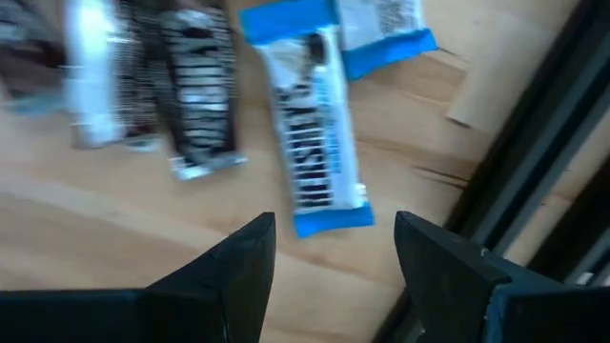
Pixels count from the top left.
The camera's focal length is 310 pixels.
Report the horizontal and vertical correction that brings the gripper in line with the white-and-blue wrapped sweet located at 315,143.
Left by 0.9 centimetres; up by 2.3 centimetres

Work out where to send the fingers, relative to themselves, to reach the black frame rail located at 534,181.
Right by 8.3 centimetres; up by 0.7 centimetres; forward by 2.4 centimetres

From the fingertips, how far forward (along the gripper axis) is the white-and-blue wrapped sweet located at 315,143?
About 2.5 centimetres

